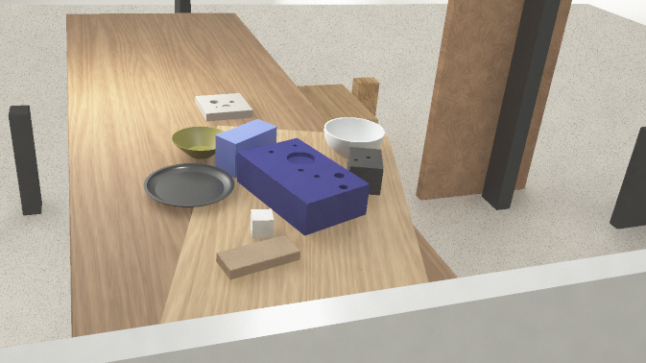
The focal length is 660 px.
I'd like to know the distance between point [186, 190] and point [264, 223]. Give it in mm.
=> 180 mm
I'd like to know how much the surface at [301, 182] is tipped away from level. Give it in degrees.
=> 0°
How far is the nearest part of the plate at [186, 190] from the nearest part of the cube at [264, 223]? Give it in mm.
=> 76 mm
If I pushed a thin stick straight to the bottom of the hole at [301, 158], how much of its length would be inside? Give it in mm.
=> 8 mm
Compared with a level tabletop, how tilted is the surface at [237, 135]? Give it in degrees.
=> 0°
